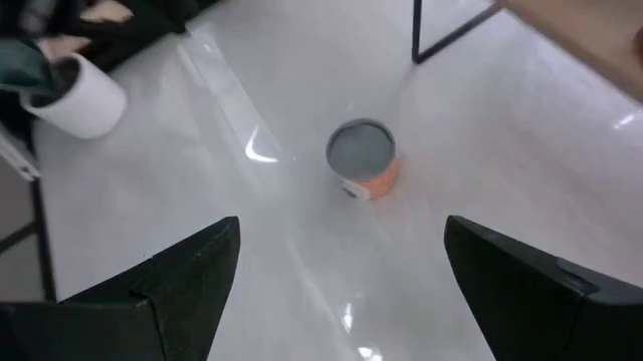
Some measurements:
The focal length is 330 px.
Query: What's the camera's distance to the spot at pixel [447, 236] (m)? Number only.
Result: 0.108
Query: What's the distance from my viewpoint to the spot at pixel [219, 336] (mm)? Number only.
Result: 328
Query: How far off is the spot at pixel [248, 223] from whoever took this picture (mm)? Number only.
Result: 365
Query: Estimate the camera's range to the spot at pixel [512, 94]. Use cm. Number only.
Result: 34.8
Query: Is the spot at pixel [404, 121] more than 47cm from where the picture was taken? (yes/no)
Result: No.
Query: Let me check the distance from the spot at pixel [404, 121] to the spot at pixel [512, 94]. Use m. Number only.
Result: 0.117
